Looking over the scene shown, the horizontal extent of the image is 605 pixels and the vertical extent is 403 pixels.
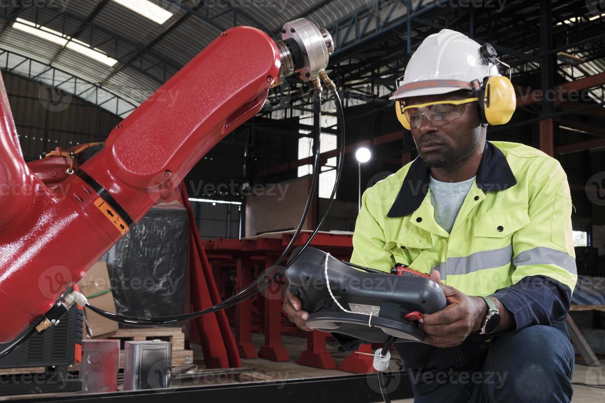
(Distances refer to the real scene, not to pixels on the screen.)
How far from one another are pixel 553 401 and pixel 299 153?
20080 millimetres

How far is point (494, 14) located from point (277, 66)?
12987mm

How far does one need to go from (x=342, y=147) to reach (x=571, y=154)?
22372 mm

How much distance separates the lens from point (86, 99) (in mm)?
20438

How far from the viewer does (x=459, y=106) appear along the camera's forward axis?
1.75m

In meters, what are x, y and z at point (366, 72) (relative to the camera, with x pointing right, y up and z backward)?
(1.96, 3.94, -16.25)

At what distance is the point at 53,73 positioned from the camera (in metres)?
19.3

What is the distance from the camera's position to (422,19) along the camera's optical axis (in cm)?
962

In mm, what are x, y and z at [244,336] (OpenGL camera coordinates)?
(-779, -1828, -7199)

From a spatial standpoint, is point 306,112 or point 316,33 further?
point 306,112

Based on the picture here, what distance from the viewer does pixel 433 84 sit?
5.74 ft

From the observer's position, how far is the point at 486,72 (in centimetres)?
180

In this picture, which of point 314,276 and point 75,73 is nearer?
point 314,276

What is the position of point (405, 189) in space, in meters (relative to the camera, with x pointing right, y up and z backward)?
(0.37, 0.04, -1.91)

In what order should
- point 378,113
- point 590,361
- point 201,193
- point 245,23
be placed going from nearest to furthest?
point 590,361, point 245,23, point 378,113, point 201,193

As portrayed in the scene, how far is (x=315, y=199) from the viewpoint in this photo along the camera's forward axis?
1720cm

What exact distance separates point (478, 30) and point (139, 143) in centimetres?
1437

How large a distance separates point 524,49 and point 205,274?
40.8ft

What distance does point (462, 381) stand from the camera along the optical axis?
1713 mm

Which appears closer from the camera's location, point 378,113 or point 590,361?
point 590,361

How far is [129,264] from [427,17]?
23.5 ft

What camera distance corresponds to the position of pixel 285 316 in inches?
388

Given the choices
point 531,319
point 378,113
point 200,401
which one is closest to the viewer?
point 531,319
